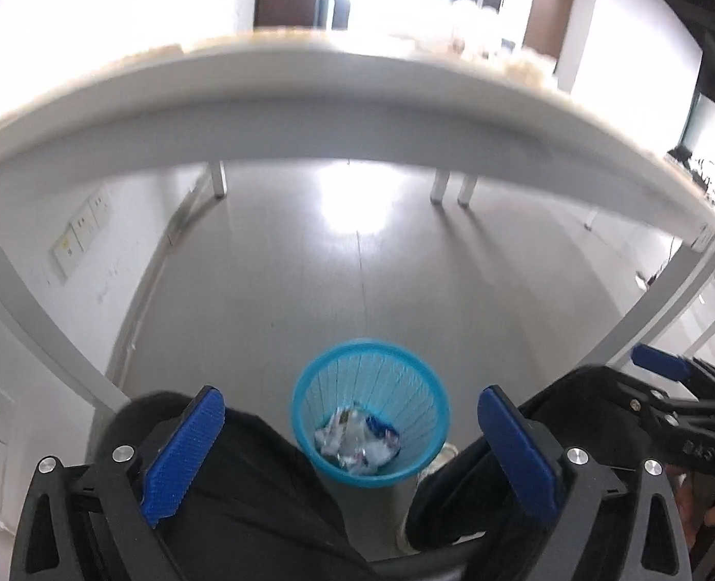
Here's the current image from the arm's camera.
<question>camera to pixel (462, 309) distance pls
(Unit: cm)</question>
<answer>Approx. 102.5 cm.</answer>
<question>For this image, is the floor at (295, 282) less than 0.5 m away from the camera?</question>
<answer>No.</answer>
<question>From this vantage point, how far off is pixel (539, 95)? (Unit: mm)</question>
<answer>Approx. 116 mm.</answer>
